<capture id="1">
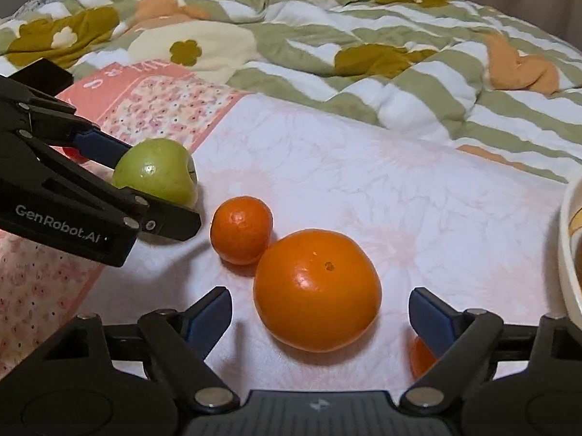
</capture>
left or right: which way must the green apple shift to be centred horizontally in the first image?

right

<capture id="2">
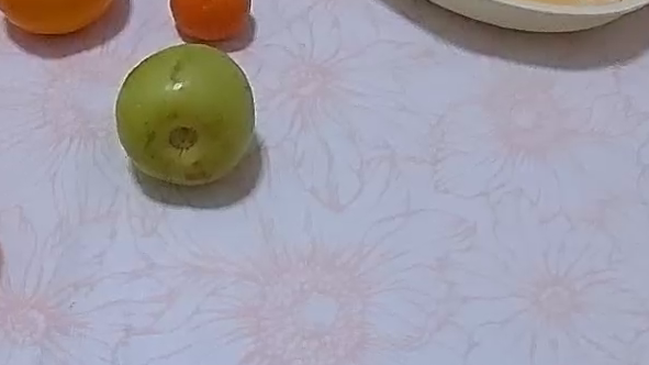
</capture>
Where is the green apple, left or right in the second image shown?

left

